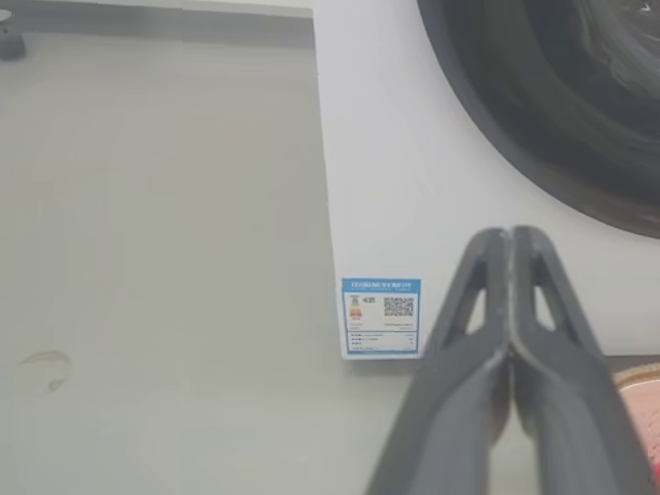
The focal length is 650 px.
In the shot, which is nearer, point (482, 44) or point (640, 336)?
point (482, 44)

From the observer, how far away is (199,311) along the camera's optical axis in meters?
0.75

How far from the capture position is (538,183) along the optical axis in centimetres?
43.3

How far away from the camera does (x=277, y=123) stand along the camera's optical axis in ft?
3.31

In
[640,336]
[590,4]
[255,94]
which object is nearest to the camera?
[590,4]

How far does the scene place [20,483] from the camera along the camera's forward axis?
2.067 feet

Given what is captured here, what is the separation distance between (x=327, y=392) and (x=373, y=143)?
288 millimetres

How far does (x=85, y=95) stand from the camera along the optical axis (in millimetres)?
1093

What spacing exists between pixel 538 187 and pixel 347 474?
305 millimetres

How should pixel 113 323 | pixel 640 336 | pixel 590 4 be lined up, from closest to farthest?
pixel 590 4
pixel 640 336
pixel 113 323

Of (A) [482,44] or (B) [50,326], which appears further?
(B) [50,326]

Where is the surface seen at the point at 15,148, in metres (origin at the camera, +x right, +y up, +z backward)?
(-0.406, 0.134, -0.995)

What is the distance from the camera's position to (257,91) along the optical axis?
1079mm

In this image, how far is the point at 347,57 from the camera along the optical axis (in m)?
0.43

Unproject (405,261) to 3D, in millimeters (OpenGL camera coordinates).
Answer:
(62, -12, -550)

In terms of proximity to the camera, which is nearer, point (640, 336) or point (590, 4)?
point (590, 4)

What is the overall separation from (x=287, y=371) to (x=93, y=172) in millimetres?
427

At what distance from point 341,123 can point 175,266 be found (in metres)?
0.40

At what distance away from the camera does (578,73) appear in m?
0.38

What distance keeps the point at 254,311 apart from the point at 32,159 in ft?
1.38

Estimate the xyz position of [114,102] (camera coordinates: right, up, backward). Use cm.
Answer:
(-31.0, 21.7, -107.1)

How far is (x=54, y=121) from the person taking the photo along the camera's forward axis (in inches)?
40.96

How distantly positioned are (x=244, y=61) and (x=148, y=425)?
684mm
